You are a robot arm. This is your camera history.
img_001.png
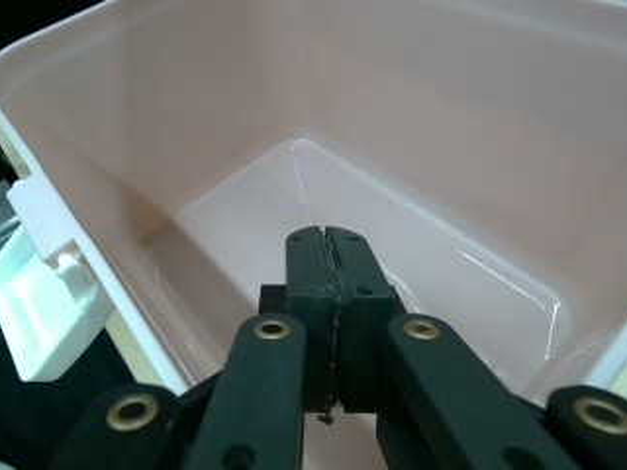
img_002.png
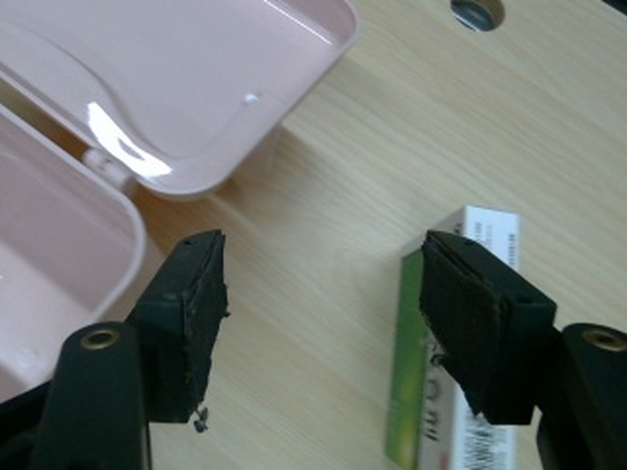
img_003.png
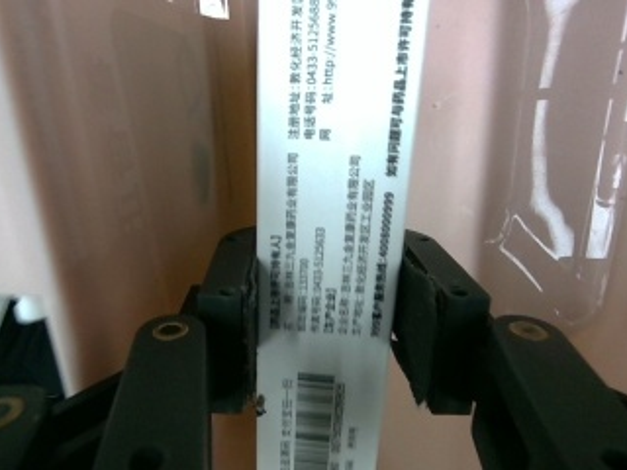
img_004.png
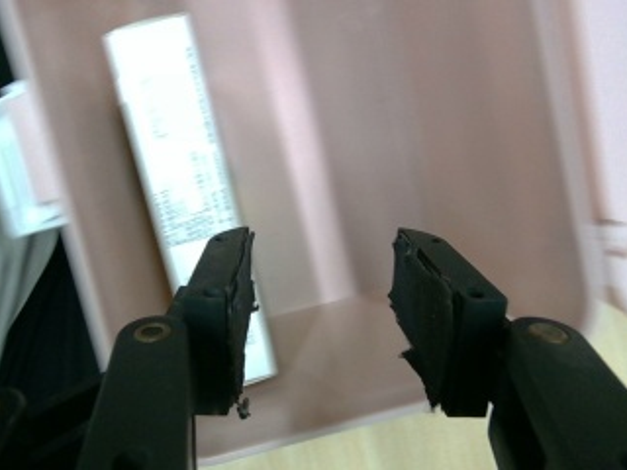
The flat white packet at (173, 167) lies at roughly 15 cm from the camera.
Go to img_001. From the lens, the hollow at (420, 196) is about 24 cm away.
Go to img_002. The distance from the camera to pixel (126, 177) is 16 cm.
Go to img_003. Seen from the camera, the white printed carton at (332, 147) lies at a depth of 7 cm.
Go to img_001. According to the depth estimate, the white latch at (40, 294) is 12 cm from the camera.
